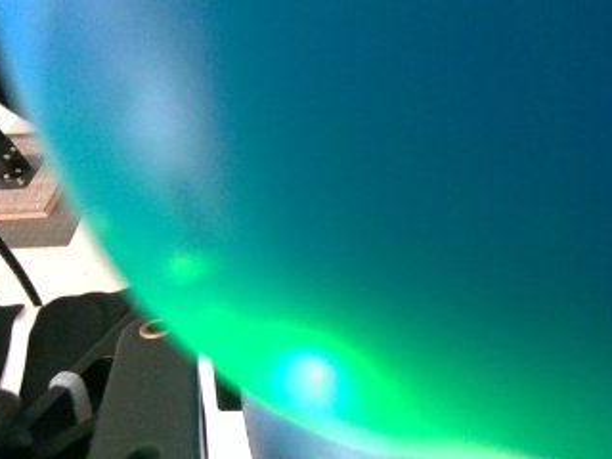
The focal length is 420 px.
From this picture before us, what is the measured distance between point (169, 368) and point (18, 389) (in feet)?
1.003

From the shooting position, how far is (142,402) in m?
0.066

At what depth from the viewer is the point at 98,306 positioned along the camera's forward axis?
35.1 cm

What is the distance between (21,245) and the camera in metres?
1.228

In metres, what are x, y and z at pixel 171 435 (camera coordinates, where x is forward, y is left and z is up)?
(0.061, 0.020, -0.030)

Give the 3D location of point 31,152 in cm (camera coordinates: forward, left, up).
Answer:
(155.2, 101.4, 28.7)

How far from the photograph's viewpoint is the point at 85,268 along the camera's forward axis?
1150mm

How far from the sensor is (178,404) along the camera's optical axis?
6.6 centimetres

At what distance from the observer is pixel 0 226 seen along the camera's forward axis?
1.291 metres

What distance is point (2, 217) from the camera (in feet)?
4.296

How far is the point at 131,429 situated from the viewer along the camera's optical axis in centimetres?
6.1

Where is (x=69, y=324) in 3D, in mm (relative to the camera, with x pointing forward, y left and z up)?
(337, 189, -76)

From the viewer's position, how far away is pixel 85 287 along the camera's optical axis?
3.624ft

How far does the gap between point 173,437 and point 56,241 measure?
136.5cm
